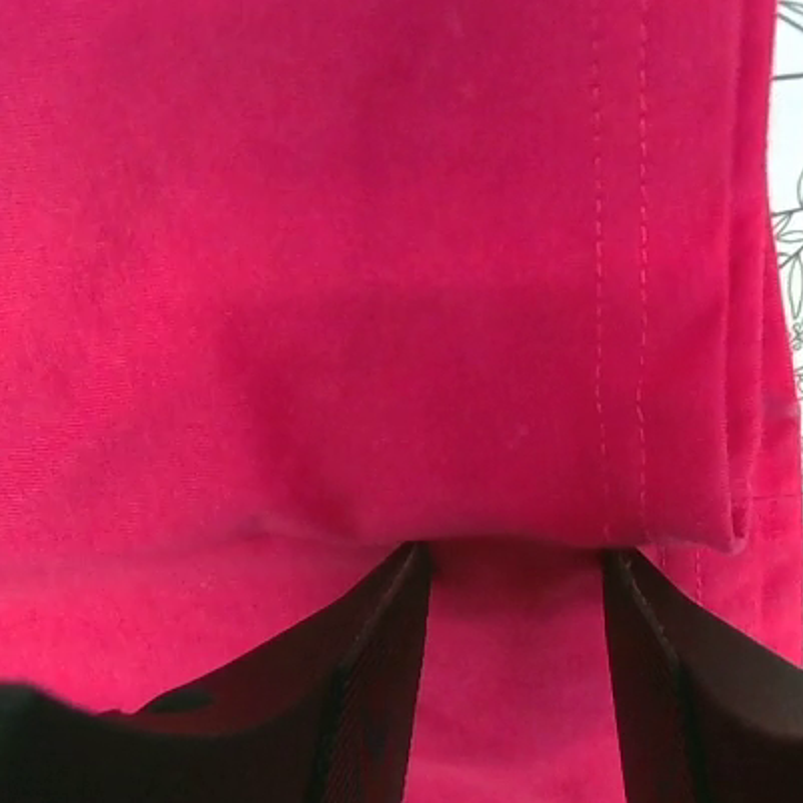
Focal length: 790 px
Question: I need to line up with the fabric located at x=291, y=269. How far sideways?
Answer: Left by 1.4 inches.

Question: What's the along-axis gap between the gripper tips and the fabric located at x=291, y=269?
Answer: 0.9 inches.

